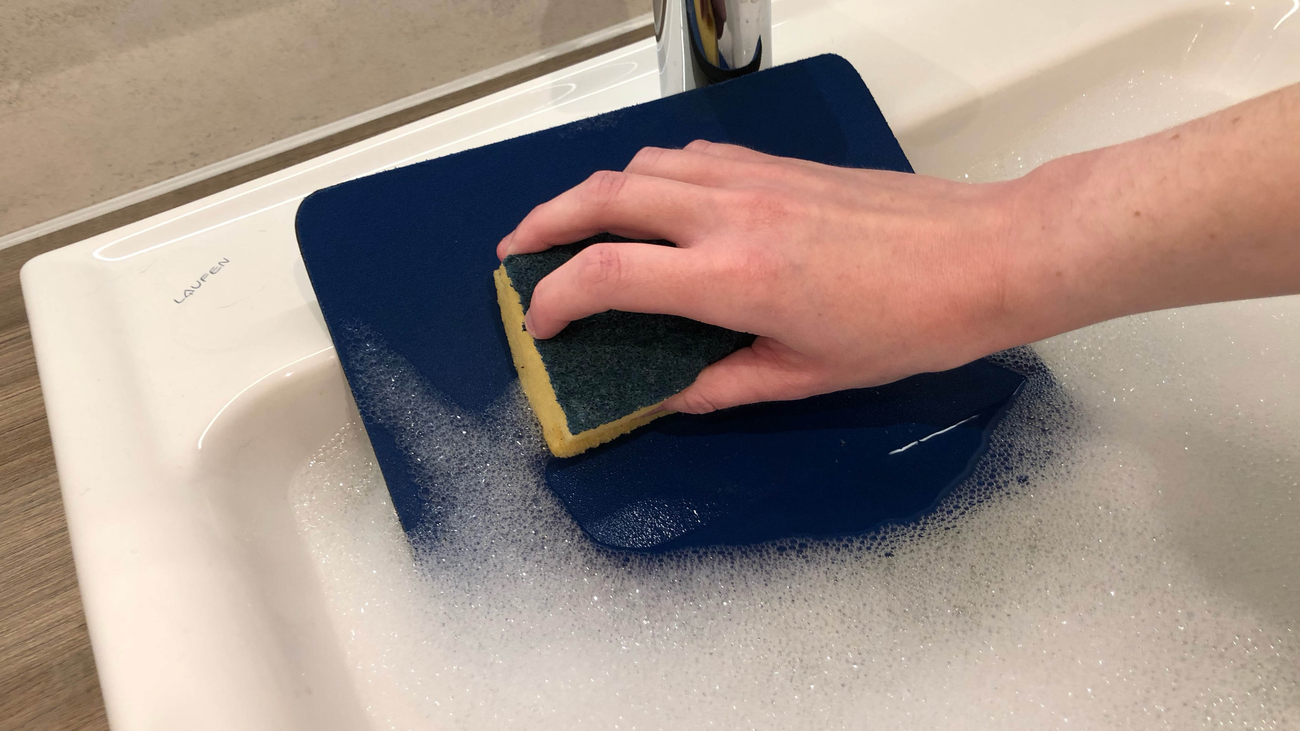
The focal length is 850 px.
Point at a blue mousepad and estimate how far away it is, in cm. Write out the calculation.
Position in the image: (671, 462)
Opposite edges: (302, 207), (983, 446)
Apparent size = √((983 − 302)² + (446 − 207)²) = 722 px
True size ≈ 25.4 cm
Distance from the camera = focal length × true size / apparent size = 850 × 25.4 / 722 = 29.9 cm
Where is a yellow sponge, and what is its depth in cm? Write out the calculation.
Position in the image: (545, 388)
Opposite edges: (493, 275), (599, 442)
Apparent size = √((599 − 493)² + (442 − 275)²) = 198 px
True size ≈ 6.6 cm
Distance from the camera = focal length × true size / apparent size = 850 × 6.6 / 198 = 28.3 cm
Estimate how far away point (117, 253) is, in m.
0.315
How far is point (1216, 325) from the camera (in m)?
0.345
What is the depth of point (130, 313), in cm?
30.3
